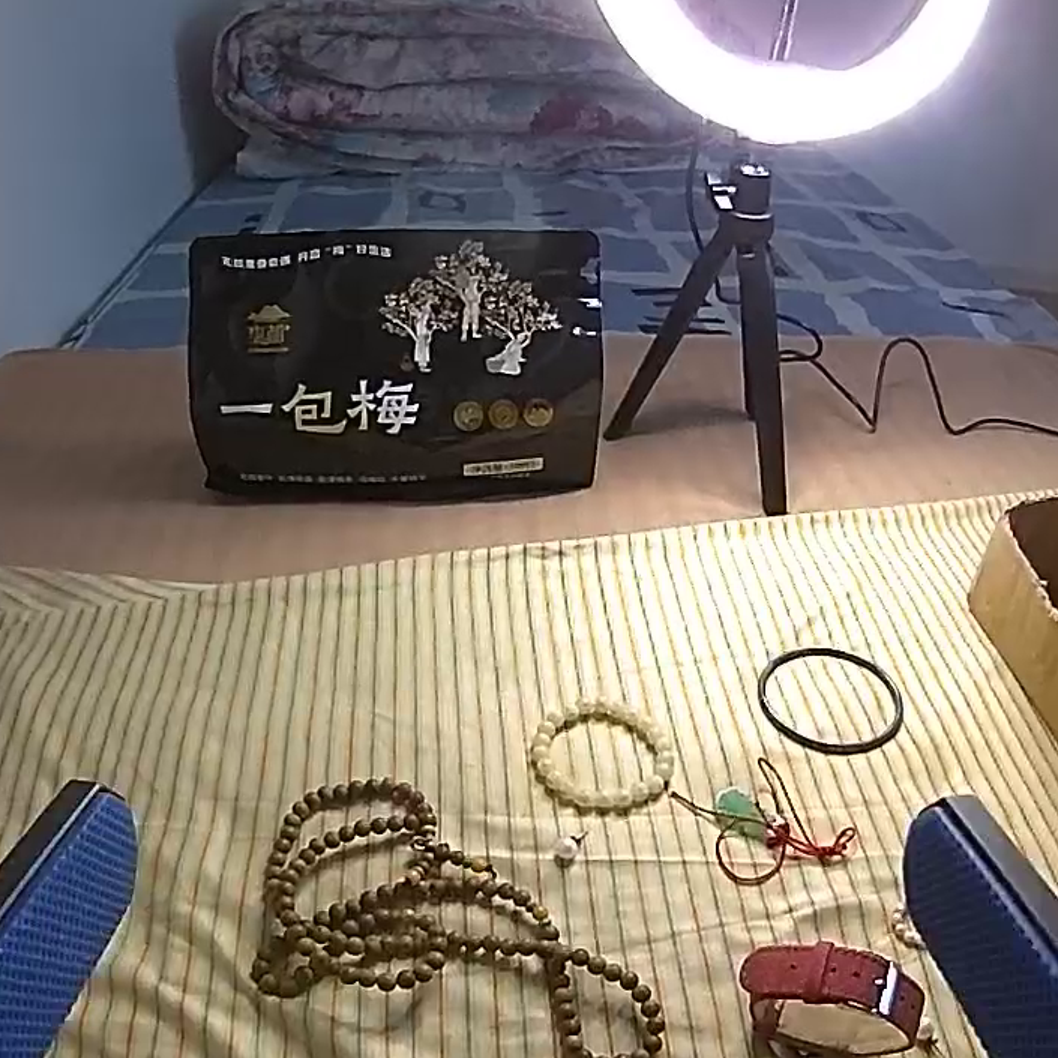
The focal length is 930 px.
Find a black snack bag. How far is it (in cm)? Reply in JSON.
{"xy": [398, 368], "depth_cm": 50.9}
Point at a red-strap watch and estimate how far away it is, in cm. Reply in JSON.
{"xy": [833, 1001], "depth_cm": 24.0}
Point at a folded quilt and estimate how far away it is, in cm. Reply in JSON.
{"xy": [420, 60], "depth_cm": 111.8}
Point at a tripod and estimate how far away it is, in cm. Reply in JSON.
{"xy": [752, 242], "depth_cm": 49.7}
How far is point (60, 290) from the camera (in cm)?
78.2
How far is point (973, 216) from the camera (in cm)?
175.0
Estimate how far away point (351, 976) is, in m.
0.292
